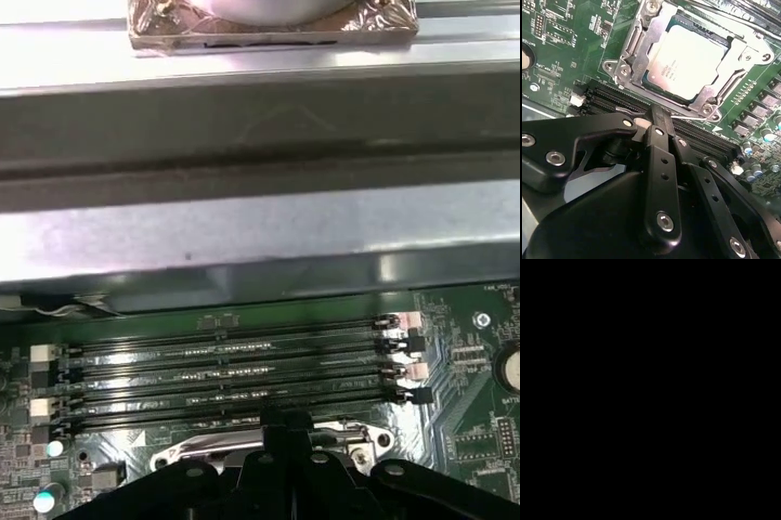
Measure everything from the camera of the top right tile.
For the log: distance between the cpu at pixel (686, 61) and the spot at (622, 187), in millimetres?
102 mm

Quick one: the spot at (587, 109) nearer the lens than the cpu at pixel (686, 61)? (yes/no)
no

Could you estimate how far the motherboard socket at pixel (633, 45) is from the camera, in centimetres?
The camera is 14.4 cm from the motherboard socket at pixel (633, 45).

